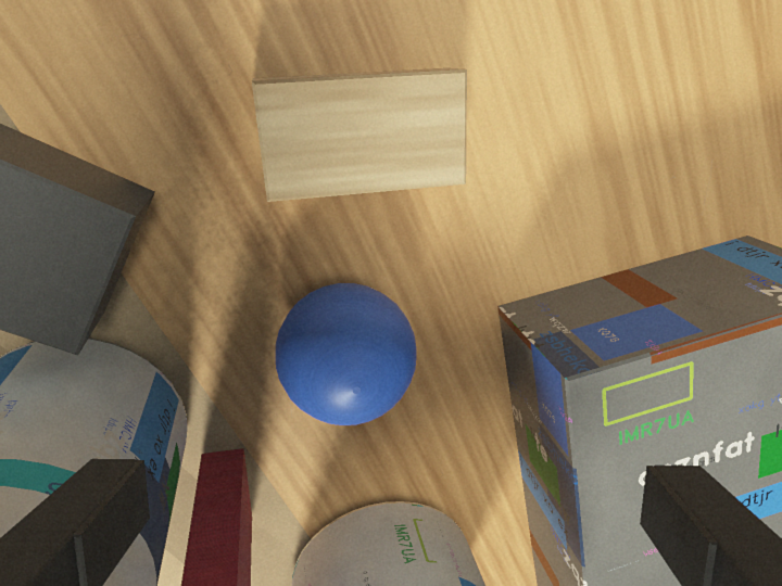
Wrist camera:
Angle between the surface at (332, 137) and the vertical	90°
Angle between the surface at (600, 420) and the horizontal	0°
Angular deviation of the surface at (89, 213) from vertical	90°
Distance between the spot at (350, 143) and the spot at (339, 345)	54 mm
